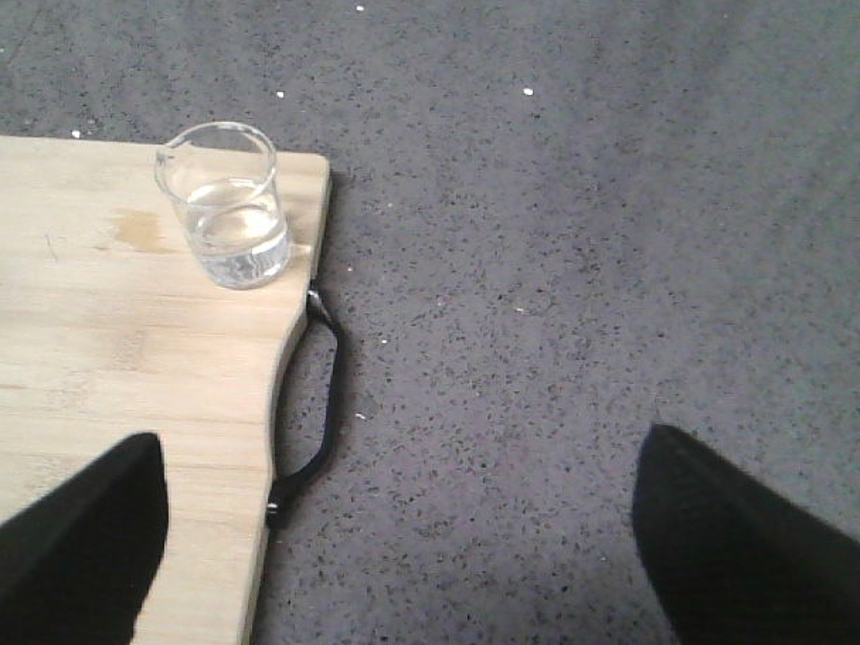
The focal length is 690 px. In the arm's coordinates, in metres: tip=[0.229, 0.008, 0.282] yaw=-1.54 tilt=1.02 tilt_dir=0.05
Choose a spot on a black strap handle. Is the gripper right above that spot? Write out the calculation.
Black strap handle: at (288, 488)
Spot straight below the gripper: below the image
Gap right in the image ≈ -0.054 m
Gap up in the image ≈ 0.060 m
Image right, in the arm's axes = (cos(yaw), sin(yaw)) = (cos(-1.54), sin(-1.54)) = (0.031, -1.000)
Image up, in the arm's axes = (-sin(yaw), cos(yaw)) = (1.000, 0.031)
Move = gap right * image right + gap up * image up = -0.054 * (0.031, -1.000) + 0.060 * (1.000, 0.031) = (0.058, 0.056) m
Target = tip + move = (0.229, 0.008) + (0.058, 0.056) = (0.287, 0.064) m
Distance to move = sqrt(0.058^2 + 0.056^2) = 0.081 m
Lined up (within 0.02 m)? 0.081 >= 0.02, so no
